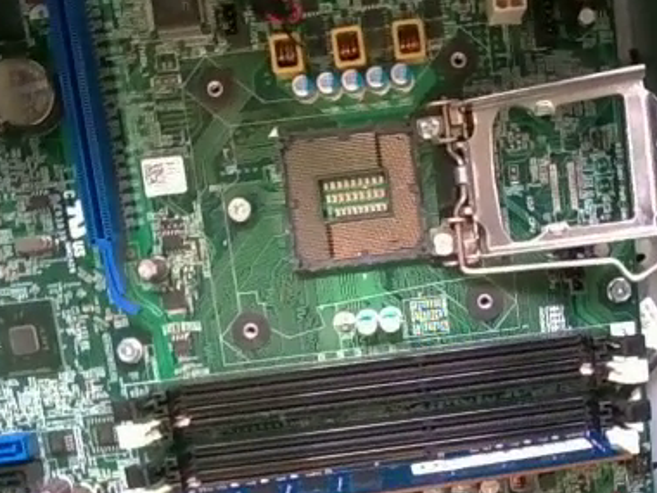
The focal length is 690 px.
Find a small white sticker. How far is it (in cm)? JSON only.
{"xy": [161, 173], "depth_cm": 20.9}
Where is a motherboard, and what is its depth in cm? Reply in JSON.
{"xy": [236, 277], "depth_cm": 21.4}
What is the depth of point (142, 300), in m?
0.214
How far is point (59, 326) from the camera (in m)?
0.214
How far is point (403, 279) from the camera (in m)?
0.216
